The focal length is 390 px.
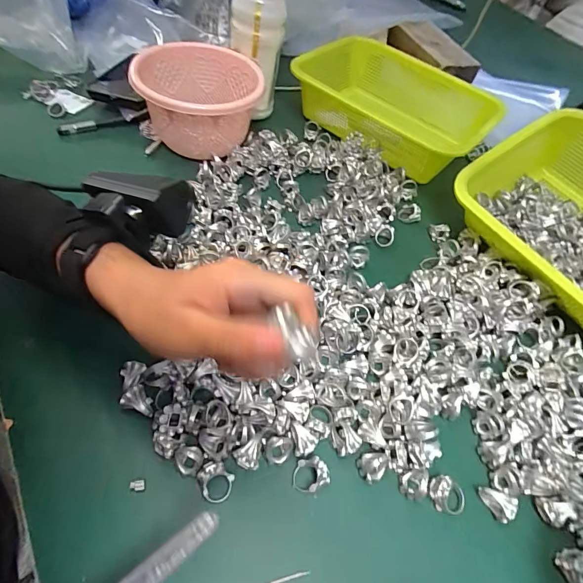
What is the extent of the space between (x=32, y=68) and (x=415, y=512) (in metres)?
0.69

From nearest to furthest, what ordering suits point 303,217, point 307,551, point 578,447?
point 307,551 < point 578,447 < point 303,217

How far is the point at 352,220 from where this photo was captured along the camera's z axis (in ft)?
1.49

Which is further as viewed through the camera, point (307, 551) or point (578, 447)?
point (578, 447)

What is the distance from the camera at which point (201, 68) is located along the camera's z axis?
0.49 meters

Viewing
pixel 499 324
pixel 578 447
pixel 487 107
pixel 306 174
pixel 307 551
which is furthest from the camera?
pixel 487 107

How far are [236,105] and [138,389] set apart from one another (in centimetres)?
30.3

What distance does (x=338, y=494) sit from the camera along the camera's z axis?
0.933ft

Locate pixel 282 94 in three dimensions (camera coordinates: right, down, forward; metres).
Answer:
(-0.015, -0.318, 0.622)

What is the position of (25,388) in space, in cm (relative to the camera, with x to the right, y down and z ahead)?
(-20.3, 7.4, 29.5)

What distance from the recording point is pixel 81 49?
54.7cm

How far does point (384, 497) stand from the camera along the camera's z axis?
0.29m

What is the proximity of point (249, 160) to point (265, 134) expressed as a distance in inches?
1.45

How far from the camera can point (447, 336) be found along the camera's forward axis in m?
0.37

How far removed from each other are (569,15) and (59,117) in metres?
2.03

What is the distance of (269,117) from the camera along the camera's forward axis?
55.5cm

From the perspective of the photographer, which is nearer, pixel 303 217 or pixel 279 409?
pixel 279 409

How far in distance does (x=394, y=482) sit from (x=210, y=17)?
0.71m

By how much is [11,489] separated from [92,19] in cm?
68.1

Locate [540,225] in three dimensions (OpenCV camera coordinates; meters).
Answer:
(0.284, -0.076, 0.441)

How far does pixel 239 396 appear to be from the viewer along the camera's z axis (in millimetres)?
297

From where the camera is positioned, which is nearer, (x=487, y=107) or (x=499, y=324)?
(x=499, y=324)

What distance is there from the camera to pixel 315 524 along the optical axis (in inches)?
10.67
